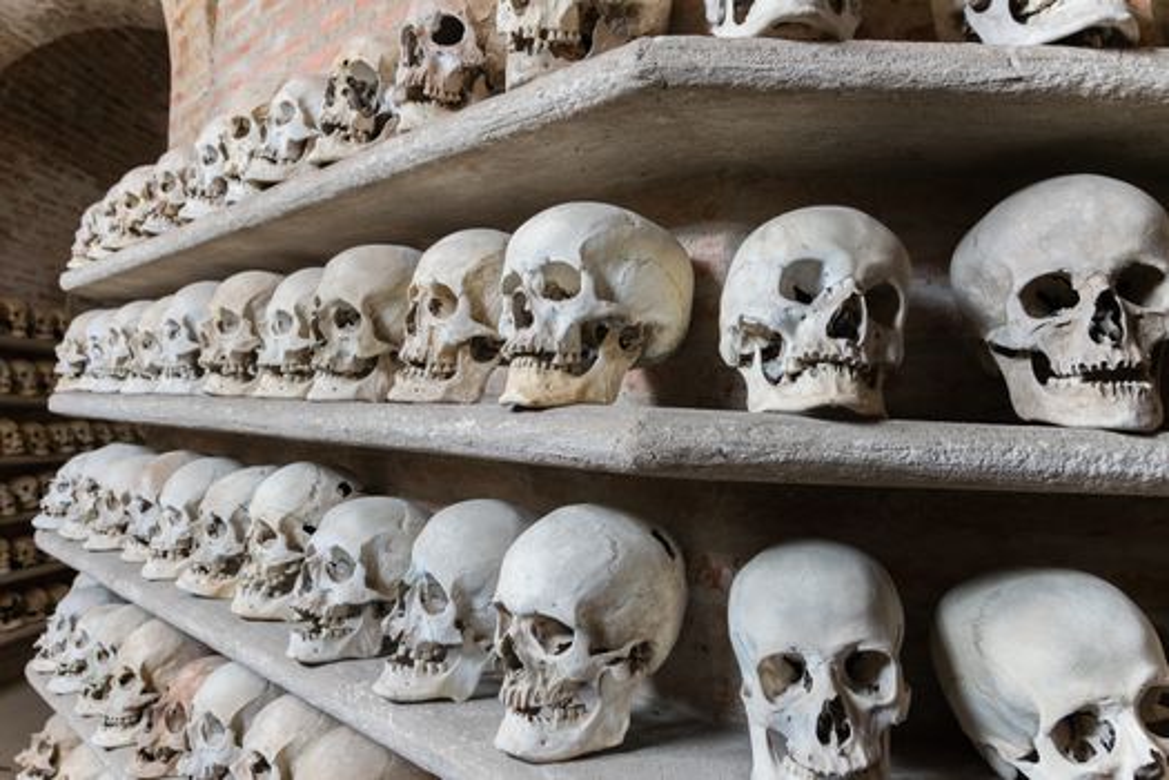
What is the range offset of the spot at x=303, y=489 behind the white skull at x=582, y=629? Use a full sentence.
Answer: Along the viewing axis, the spot at x=303, y=489 lies beyond the white skull at x=582, y=629 by 367 mm.
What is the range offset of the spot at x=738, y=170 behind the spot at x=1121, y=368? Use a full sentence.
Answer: Along the viewing axis, the spot at x=738, y=170 lies beyond the spot at x=1121, y=368 by 152 mm.
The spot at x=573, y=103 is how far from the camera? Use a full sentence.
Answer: The range from the camera to the spot at x=573, y=103 is 851 mm.
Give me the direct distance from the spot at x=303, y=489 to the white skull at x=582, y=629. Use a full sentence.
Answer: The 3D distance between the spot at x=303, y=489 and the white skull at x=582, y=629 comes to 481 mm.
